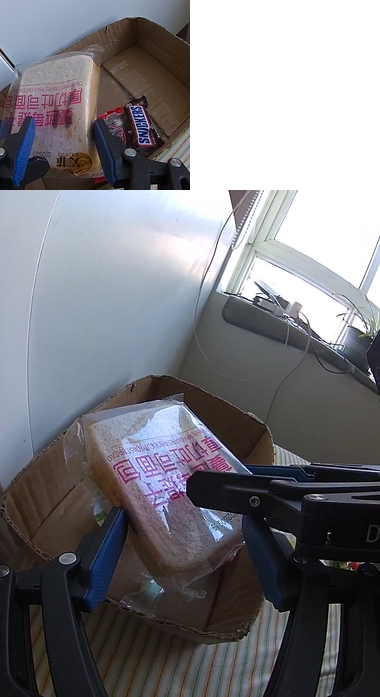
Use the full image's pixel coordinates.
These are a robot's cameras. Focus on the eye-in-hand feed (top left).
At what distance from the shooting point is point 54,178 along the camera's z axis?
0.576 feet

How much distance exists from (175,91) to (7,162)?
0.219 metres

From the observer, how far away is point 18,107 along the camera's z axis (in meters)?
0.131

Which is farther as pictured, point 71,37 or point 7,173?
point 71,37

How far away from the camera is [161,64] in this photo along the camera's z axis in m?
0.238

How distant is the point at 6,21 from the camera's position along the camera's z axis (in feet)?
0.472

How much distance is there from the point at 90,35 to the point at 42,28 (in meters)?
0.069

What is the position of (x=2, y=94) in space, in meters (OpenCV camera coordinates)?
(-0.125, 0.001, 0.191)

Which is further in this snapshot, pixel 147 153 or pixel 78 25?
pixel 78 25

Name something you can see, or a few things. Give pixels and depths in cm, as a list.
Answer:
- open cardboard box (175,72): 22.0 cm

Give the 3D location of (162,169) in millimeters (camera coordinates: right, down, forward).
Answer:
(39, 41, 76)

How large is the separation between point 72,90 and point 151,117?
123mm

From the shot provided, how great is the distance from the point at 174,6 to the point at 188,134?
0.334 meters

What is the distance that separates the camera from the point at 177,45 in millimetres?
190

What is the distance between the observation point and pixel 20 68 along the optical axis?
0.494ft

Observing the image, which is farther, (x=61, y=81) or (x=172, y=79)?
(x=172, y=79)

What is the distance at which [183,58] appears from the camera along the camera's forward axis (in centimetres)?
19.3

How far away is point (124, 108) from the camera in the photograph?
0.197 m
